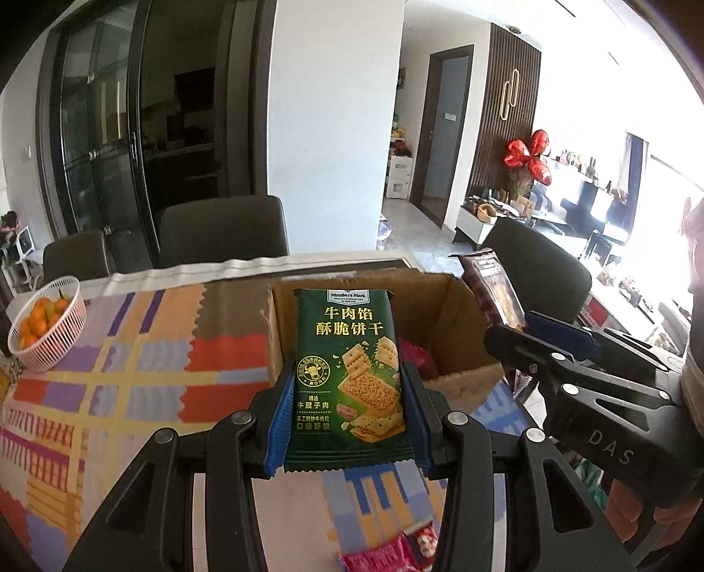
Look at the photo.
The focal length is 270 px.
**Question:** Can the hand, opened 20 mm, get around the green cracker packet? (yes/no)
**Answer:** No.

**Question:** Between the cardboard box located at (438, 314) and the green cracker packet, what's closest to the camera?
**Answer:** It's the green cracker packet.

